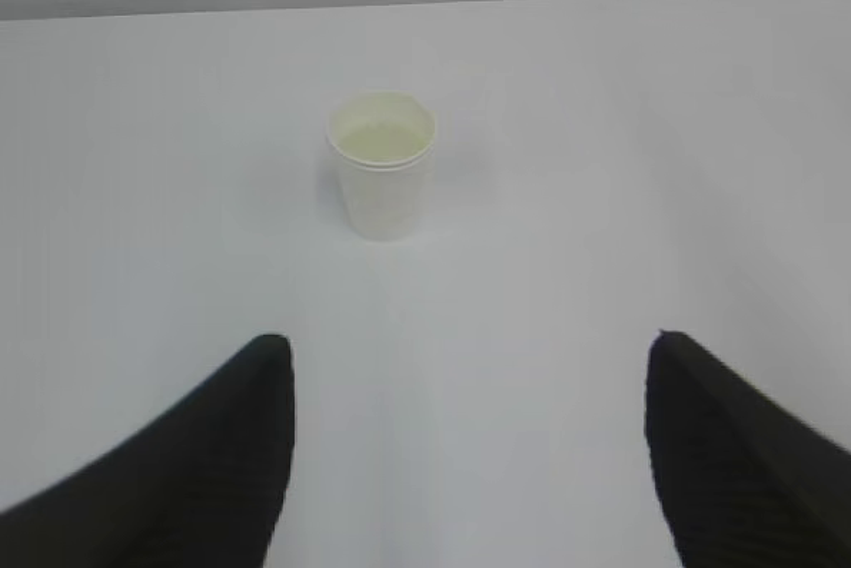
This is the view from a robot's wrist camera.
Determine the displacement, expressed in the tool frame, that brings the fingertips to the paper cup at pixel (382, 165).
Left: 4.9 cm, down: 5.8 cm, forward: 29.8 cm

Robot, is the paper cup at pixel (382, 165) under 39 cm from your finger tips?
Yes

